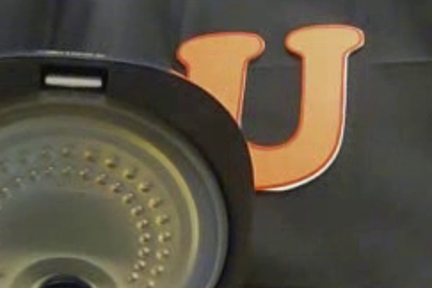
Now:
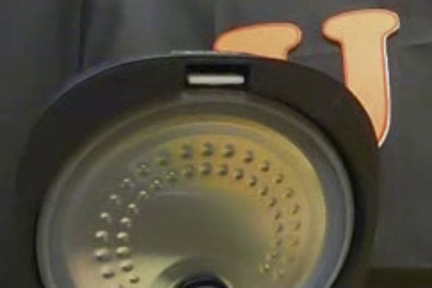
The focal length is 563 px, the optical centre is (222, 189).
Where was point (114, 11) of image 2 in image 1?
[87, 10]
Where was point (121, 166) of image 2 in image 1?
out of view
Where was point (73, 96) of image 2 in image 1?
out of view
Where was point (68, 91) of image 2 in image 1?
out of view
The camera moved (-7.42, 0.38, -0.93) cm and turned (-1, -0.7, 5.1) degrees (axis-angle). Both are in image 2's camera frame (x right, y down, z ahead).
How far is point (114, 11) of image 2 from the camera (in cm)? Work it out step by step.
In image 1: (87, 10)
Lens distortion: too large to triangulate
Depth by eye ≈ 100.7 cm
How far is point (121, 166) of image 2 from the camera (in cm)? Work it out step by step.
In image 1: out of view, so can't triangulate
Depth by eye ≈ 30.0 cm
